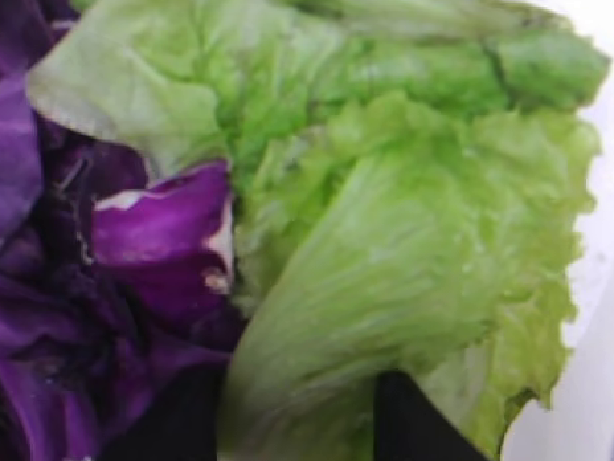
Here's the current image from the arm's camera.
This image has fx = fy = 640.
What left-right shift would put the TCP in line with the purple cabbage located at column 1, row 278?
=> 5.8 centimeters left
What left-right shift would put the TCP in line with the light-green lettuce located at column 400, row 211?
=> 1.6 centimeters right
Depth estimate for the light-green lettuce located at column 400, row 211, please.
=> 9.5 centimeters
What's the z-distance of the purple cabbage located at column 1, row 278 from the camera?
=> 12.8 centimeters
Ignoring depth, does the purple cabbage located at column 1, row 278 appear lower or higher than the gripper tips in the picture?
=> higher
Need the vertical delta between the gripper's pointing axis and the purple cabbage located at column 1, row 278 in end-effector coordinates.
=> 2.1 centimeters up
